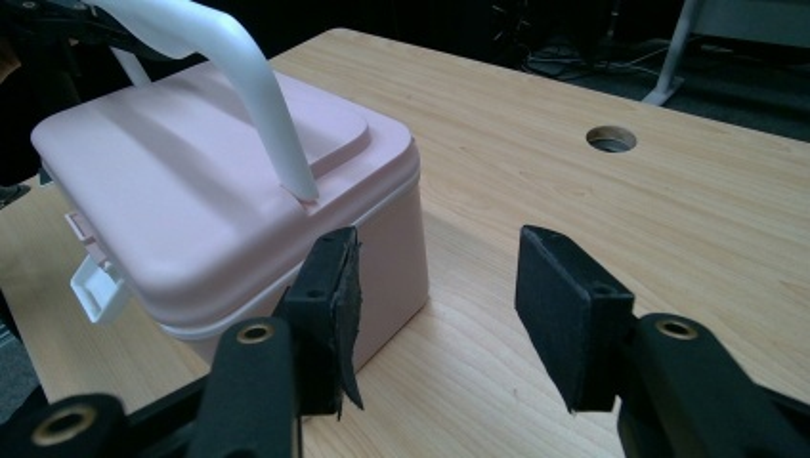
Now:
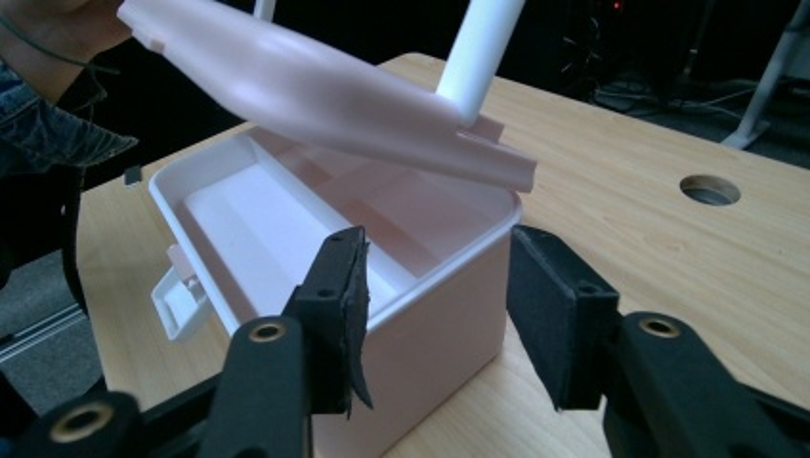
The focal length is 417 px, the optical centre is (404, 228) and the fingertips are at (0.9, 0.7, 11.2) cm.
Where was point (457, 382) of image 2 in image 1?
[388, 334]
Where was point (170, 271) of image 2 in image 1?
[87, 259]
